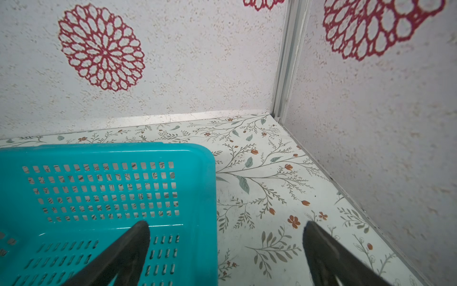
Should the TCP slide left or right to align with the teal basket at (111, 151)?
Left.

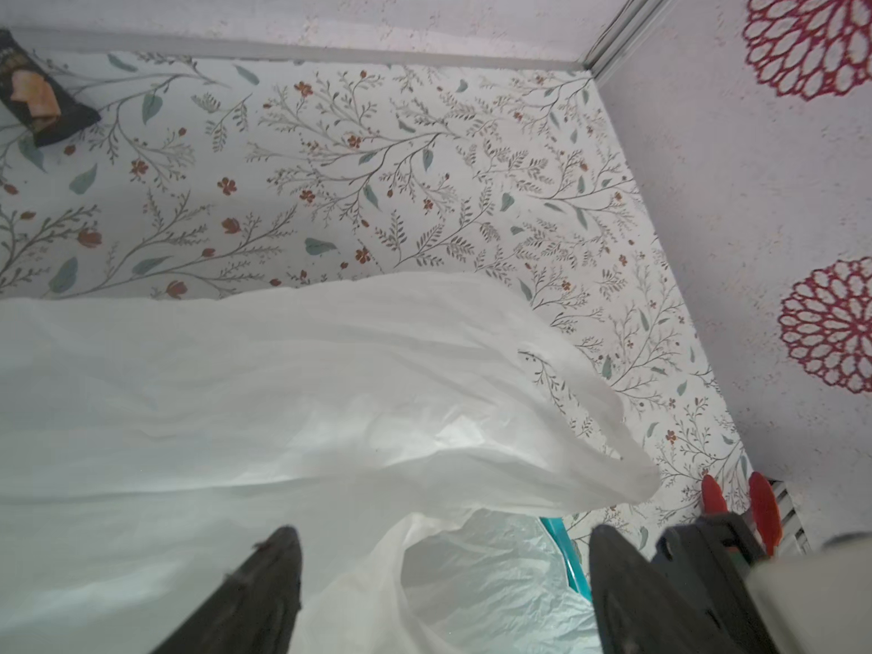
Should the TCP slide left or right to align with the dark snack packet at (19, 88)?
Left.

